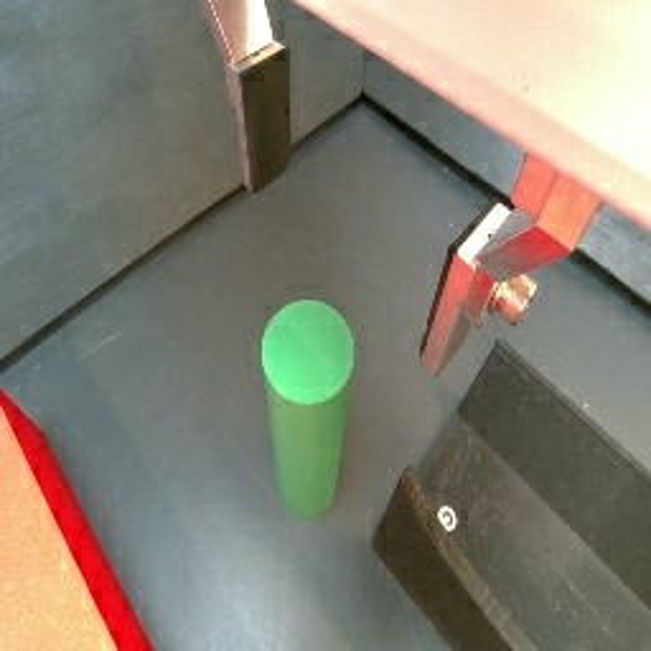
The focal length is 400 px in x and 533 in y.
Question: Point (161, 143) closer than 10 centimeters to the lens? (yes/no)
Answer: No

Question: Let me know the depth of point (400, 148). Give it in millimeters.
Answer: 353 millimeters

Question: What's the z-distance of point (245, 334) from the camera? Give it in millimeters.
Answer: 261 millimeters

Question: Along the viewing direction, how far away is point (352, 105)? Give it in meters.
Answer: 0.382 meters

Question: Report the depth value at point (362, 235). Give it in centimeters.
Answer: 30.5 centimeters

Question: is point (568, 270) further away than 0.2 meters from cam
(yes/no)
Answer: Yes

